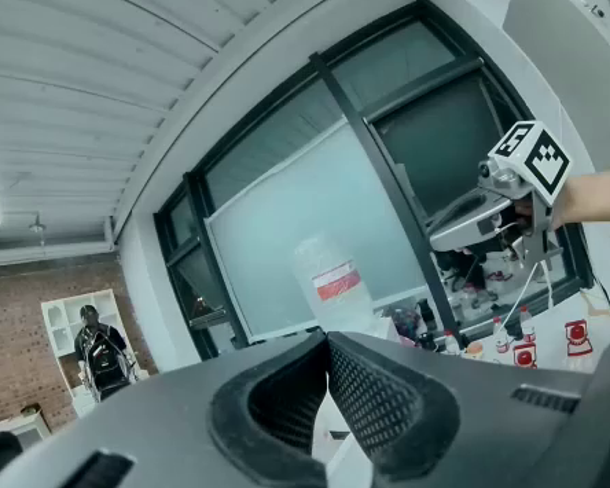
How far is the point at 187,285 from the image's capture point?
2.329m

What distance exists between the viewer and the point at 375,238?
4.149 ft

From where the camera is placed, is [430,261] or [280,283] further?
[280,283]

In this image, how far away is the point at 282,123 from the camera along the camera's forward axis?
1.547 metres

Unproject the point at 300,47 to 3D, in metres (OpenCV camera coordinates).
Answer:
(-0.055, -1.381, 1.116)

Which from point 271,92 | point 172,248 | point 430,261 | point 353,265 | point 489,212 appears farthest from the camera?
point 172,248

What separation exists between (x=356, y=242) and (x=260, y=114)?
1.327 m

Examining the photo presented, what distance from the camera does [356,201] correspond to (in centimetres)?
129.2

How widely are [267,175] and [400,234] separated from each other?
42.63 inches

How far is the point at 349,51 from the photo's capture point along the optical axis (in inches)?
45.00

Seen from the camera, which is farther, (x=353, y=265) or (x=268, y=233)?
(x=268, y=233)

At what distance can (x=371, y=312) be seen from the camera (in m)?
0.799

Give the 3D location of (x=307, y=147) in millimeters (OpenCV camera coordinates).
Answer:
(9, -689, 1393)

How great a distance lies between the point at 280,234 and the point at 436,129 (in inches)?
50.94

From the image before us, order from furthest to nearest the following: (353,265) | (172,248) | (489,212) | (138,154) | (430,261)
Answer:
(172,248), (138,154), (430,261), (353,265), (489,212)

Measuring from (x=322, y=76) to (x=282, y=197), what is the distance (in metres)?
0.925

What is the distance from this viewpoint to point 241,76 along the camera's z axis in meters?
1.223

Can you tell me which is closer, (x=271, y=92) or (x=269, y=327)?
(x=271, y=92)

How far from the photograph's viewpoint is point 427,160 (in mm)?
1077

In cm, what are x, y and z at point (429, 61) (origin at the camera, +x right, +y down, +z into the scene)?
(78.6, -117.9, 92.0)

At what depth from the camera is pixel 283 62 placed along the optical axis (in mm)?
1206

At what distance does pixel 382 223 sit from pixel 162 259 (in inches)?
98.90

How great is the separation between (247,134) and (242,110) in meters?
0.227
